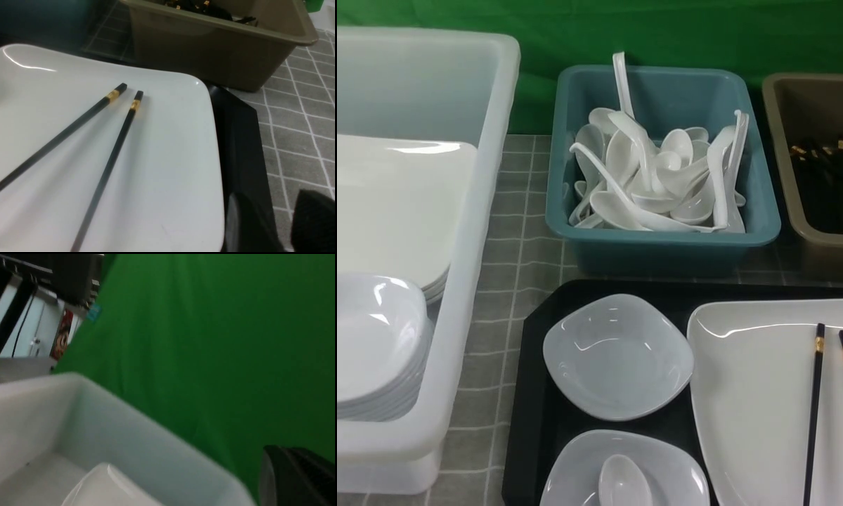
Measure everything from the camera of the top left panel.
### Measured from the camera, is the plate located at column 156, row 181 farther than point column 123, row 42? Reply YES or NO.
NO.

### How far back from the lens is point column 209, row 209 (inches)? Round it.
10 in.

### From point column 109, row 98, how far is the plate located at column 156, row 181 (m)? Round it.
0.11 m.

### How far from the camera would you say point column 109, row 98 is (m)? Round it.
0.32 m.

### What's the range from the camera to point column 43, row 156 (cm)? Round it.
26 cm.

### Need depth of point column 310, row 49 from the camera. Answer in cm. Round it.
54 cm.

